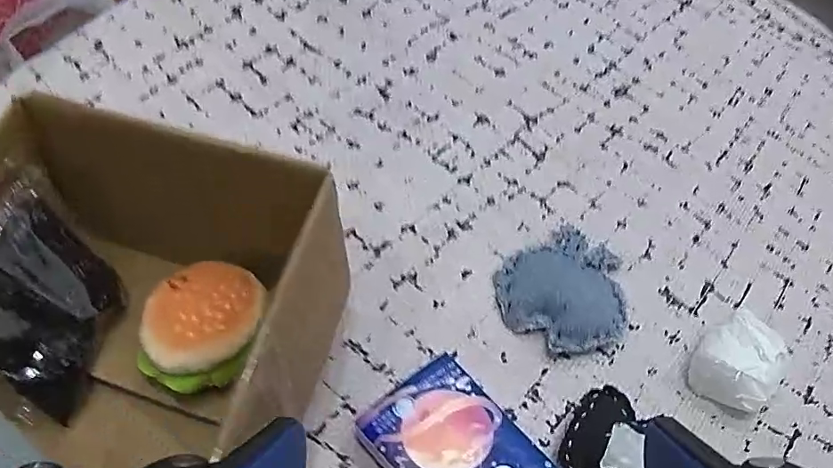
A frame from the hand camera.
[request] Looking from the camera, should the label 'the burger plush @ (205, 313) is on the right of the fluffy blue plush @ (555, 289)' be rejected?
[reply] yes
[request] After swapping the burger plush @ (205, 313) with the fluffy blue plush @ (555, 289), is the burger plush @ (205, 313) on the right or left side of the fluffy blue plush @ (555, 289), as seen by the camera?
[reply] right
